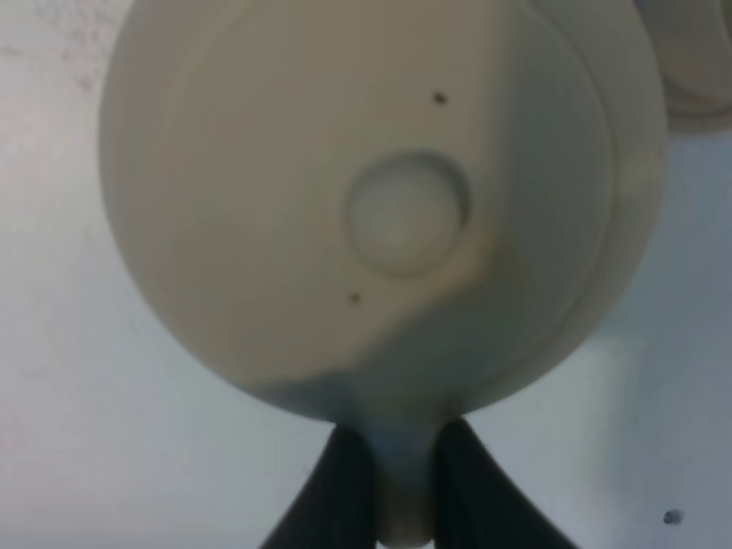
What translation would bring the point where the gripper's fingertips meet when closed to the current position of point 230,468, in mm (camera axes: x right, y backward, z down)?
(-48, -111, 34)

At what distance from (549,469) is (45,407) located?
0.547 ft

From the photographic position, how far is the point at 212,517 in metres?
0.236

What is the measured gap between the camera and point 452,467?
0.098 meters

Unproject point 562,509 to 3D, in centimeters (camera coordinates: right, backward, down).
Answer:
(6.8, -24.7, 8.2)

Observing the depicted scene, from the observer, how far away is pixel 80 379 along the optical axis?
0.715 feet

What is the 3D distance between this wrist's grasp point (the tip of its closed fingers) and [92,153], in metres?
0.129

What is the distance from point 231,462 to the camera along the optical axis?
0.230 m

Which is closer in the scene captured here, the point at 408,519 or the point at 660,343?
the point at 408,519

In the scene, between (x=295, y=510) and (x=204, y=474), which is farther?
(x=204, y=474)

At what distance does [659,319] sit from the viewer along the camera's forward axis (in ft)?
0.757

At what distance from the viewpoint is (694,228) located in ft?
0.722

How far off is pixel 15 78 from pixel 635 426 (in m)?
0.221

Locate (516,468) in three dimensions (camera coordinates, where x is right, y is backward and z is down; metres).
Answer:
(0.051, -0.241, 0.066)

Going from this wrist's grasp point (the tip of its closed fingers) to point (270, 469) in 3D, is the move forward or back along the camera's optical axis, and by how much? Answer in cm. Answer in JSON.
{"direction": "forward", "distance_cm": 11.2}

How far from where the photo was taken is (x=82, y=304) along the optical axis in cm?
21.1

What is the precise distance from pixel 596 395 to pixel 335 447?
15.5 centimetres

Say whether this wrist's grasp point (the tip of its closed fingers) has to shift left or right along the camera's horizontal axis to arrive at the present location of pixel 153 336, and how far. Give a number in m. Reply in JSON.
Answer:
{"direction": "left", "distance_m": 0.069}

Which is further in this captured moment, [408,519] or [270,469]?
[270,469]

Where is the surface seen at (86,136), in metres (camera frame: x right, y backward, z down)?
(-0.079, -0.197, -0.039)

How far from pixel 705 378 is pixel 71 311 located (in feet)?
0.679

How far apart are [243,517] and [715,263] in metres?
0.176

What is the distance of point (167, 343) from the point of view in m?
0.217

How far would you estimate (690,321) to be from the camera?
0.764 feet
